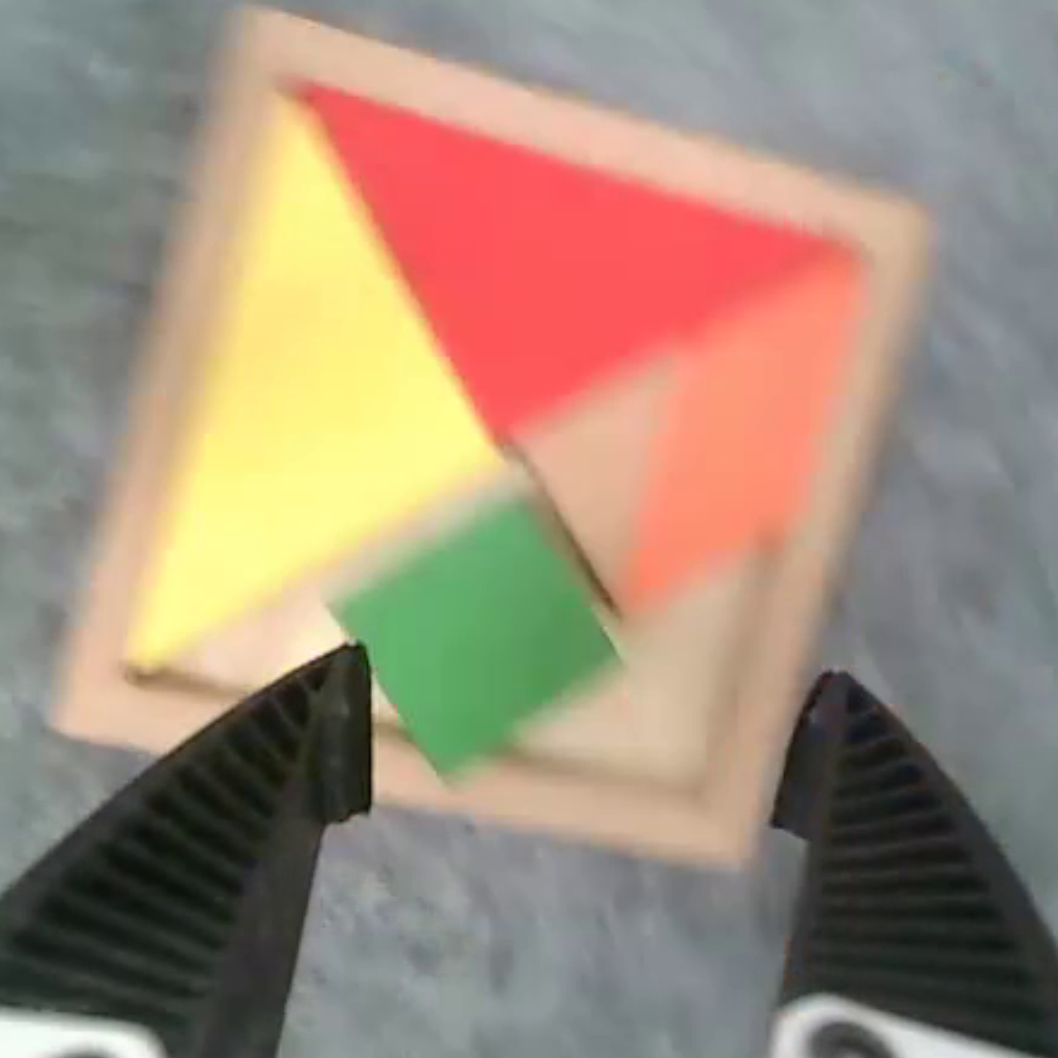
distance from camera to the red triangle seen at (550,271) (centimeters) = 17.4
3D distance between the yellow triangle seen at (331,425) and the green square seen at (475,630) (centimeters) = 4.2
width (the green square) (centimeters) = 3.8
